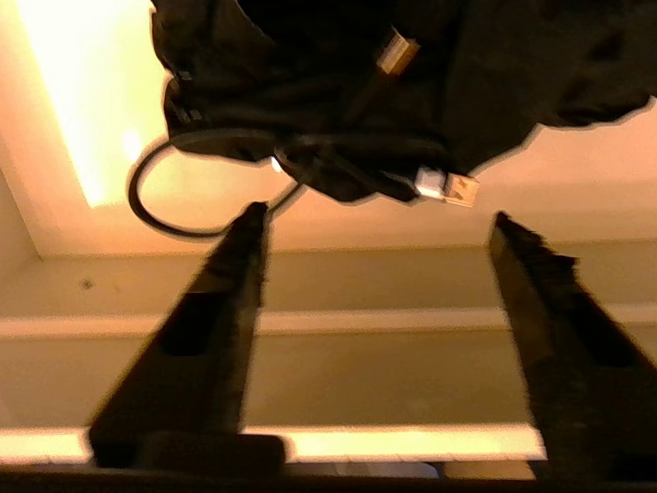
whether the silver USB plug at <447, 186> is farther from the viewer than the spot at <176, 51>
Yes.
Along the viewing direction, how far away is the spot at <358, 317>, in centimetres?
Approximately 22cm.
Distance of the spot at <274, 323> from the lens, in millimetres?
Approximately 221mm.
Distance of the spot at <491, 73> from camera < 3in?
No.
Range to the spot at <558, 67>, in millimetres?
Approximately 150mm.
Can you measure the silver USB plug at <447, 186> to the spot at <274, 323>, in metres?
Approximately 0.11m.
